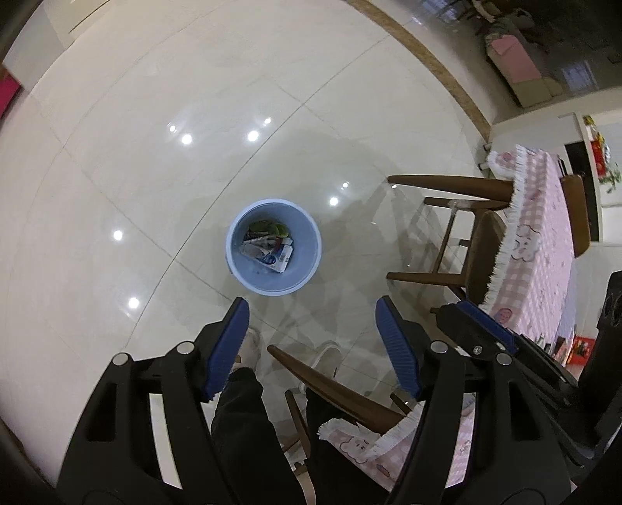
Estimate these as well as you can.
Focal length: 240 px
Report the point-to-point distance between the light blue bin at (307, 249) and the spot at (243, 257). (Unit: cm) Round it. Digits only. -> 24
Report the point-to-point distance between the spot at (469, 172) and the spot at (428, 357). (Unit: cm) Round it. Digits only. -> 156
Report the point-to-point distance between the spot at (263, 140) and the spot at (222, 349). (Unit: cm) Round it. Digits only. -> 86
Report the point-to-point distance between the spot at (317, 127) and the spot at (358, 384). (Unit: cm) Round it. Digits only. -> 114
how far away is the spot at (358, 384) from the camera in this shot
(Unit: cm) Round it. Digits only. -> 95
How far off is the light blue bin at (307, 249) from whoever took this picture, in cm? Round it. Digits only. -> 67
